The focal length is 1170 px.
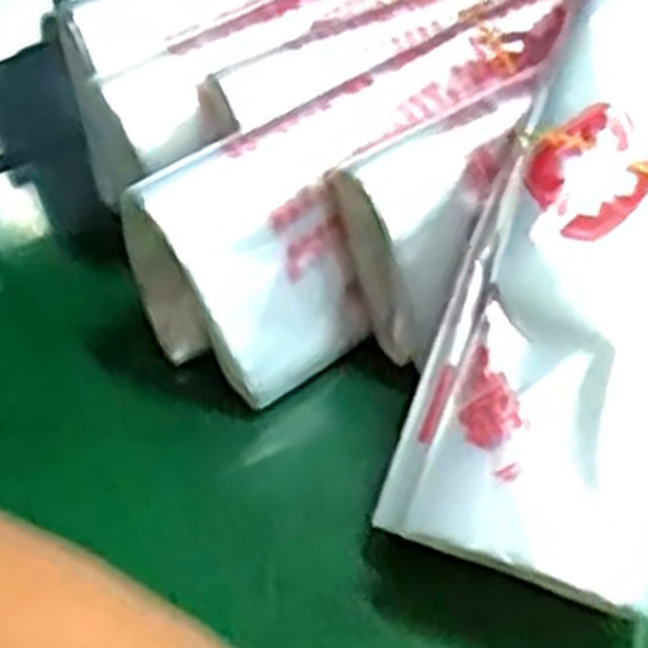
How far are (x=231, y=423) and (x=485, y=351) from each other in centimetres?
11.6

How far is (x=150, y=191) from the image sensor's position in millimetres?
445

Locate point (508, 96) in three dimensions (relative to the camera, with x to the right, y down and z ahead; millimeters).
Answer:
(73, -91, 476)

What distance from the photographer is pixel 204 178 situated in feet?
1.472

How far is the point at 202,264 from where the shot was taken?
0.446m

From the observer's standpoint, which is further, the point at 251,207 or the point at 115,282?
the point at 115,282

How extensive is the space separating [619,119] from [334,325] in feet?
0.458

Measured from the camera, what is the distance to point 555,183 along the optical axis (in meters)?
0.415

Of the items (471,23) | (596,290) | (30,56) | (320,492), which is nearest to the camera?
(596,290)

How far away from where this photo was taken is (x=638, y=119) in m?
0.416

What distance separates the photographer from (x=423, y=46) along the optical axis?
49.2cm

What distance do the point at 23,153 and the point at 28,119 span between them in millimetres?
19

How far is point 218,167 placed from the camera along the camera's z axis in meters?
0.452

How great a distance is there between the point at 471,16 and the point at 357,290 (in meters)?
0.129

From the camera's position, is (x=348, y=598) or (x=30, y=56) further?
(x=30, y=56)

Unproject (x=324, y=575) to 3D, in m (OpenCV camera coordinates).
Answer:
(0.000, 0.091, 0.419)

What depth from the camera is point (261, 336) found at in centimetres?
45.7

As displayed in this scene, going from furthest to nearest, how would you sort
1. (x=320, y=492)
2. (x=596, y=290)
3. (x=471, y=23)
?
1. (x=471, y=23)
2. (x=320, y=492)
3. (x=596, y=290)

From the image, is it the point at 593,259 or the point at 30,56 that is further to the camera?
the point at 30,56

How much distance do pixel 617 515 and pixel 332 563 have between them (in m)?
0.103

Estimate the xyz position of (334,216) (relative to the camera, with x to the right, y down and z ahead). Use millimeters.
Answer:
(4, -43, 470)

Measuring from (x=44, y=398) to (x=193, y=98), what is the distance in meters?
0.141

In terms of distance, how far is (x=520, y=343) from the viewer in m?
0.396
